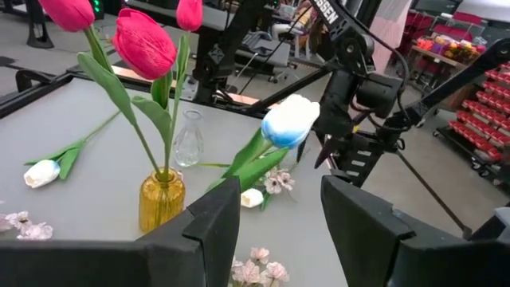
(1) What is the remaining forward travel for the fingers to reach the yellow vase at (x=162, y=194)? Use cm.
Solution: ~20.2 centimeters
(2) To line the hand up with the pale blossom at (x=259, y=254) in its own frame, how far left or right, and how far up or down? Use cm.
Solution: Left by 0.8 centimeters, then down by 21.9 centimeters
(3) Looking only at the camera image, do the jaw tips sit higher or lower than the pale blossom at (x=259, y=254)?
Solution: Higher
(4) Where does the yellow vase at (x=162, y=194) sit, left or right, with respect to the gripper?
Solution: Left
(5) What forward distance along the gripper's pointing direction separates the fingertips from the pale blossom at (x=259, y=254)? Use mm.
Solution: ~199 millimeters
